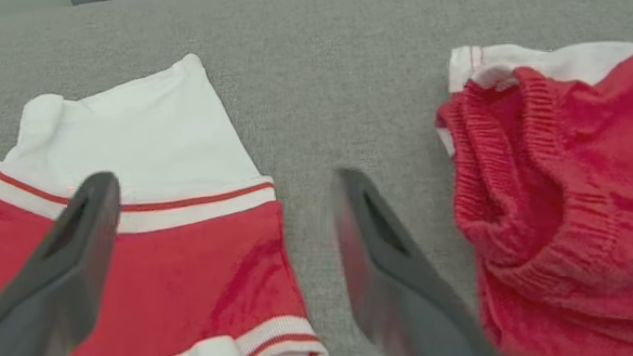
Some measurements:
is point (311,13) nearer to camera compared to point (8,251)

Nope.

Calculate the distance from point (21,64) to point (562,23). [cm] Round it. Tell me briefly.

The distance is about 36 cm.

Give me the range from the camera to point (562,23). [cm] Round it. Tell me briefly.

Somewhere near 35 cm.

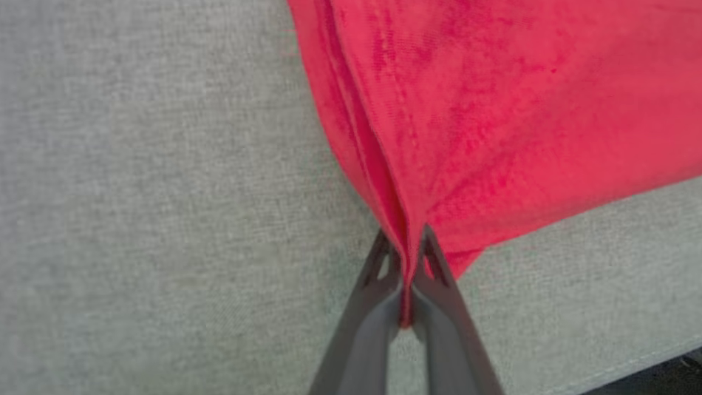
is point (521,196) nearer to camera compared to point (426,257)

Nope.

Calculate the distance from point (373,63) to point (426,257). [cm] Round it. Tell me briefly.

The distance is about 7 cm.

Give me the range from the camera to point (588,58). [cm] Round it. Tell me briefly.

Somewhere near 12 cm.

